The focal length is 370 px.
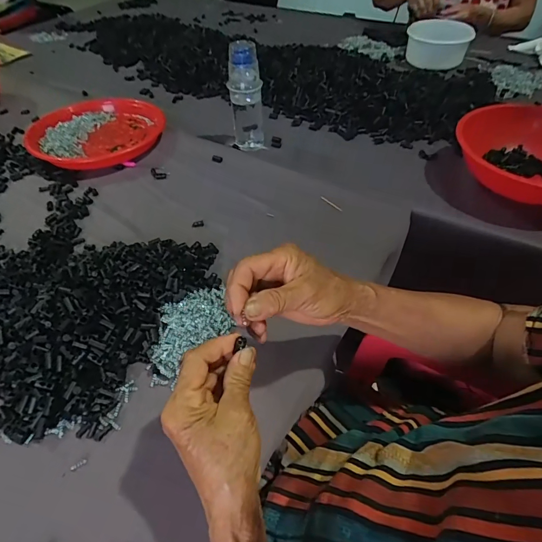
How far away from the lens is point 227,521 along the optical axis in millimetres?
231

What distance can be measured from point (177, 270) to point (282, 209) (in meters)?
0.229

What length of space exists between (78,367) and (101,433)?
7.7 centimetres

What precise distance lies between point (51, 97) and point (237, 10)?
74.9 centimetres

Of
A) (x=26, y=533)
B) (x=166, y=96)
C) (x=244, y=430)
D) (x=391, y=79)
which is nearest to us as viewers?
(x=244, y=430)

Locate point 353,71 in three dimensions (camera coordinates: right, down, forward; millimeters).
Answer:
(178, -430, 799)

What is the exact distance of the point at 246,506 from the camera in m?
0.236

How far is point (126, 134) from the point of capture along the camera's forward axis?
2.451ft

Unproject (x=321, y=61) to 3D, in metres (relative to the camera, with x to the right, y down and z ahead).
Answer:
(0.117, -0.487, 0.861)

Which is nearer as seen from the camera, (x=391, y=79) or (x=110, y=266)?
(x=110, y=266)

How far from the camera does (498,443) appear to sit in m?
0.255

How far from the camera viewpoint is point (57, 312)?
1.354 ft

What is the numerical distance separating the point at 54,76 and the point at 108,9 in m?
0.649

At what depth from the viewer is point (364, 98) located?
30.74 inches

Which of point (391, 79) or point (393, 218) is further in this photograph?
point (391, 79)

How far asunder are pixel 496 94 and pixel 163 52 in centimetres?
84.7

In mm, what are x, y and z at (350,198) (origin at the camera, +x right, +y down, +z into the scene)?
(133, -121, 618)

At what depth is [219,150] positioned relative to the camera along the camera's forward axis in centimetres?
71.4

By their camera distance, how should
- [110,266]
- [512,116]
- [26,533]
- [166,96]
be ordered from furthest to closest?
[166,96]
[512,116]
[110,266]
[26,533]

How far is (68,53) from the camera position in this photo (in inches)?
43.37

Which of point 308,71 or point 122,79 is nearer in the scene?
point 308,71

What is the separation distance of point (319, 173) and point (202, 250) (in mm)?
283

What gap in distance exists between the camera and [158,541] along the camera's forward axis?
12.58 inches
